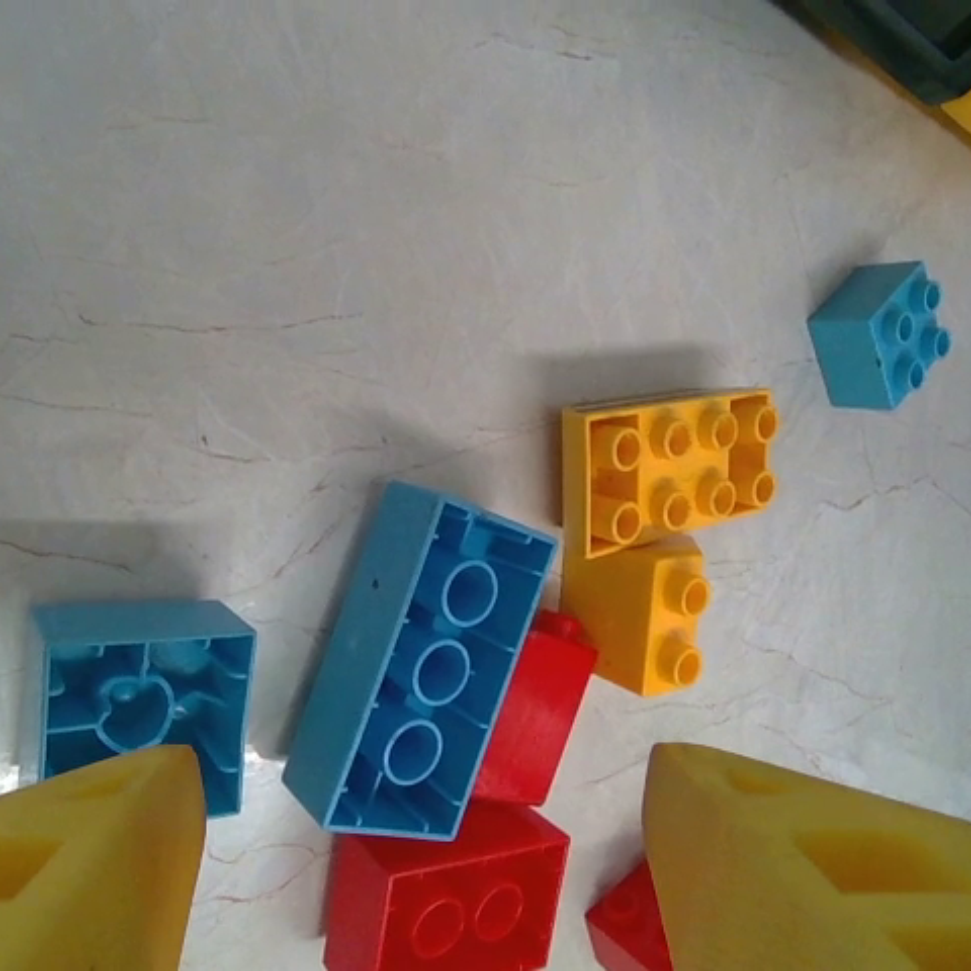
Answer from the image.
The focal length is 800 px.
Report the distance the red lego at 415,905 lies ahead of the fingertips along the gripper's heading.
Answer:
roughly 3.7 cm
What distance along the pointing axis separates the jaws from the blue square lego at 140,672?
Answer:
roughly 3.2 cm
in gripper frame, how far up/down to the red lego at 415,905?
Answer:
down: 7.1 cm
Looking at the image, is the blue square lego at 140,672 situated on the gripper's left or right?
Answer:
left
